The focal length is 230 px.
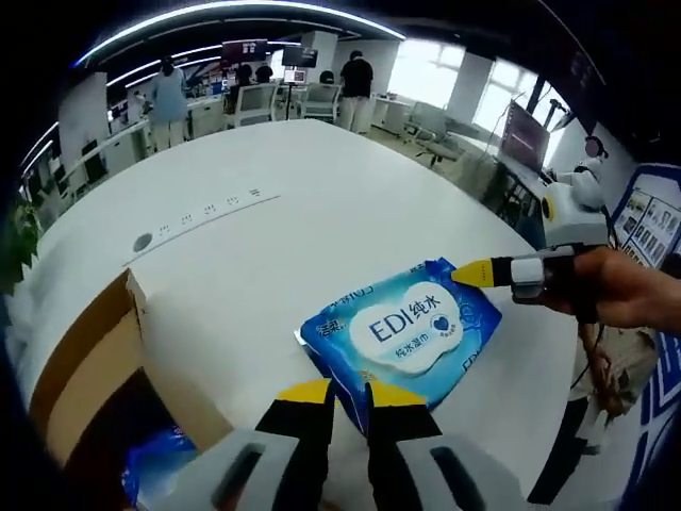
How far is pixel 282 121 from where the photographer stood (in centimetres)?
71.9

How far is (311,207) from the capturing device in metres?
0.334

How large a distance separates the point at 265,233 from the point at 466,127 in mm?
4142

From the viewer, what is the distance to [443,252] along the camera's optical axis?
12.56 inches

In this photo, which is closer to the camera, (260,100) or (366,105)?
(260,100)

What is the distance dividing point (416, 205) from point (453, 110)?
412.2 centimetres

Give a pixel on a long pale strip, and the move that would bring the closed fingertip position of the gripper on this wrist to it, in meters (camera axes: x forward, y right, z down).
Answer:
(209,218), offset (0.158, -0.212, -0.140)

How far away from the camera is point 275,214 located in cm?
30.8

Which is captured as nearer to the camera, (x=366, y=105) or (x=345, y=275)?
(x=345, y=275)

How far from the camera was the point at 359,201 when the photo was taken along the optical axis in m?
0.367

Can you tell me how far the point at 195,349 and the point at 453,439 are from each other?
21.4 cm

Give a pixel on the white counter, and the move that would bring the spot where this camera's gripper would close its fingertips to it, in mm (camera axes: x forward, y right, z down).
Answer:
[319, 203], offset (218, -47, -168)

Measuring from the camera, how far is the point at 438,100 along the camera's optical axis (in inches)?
113.80

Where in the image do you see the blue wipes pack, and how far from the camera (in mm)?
(402, 330), 176 mm

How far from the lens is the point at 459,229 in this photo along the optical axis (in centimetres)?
37.7

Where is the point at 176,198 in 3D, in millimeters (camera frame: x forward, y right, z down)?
(307, -329, -149)

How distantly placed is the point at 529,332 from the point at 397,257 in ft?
0.769

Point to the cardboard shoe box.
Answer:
(96, 373)

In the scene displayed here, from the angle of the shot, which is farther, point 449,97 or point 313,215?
point 449,97

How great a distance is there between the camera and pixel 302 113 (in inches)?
86.37

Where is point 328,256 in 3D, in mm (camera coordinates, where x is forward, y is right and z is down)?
(272, -27, -26)
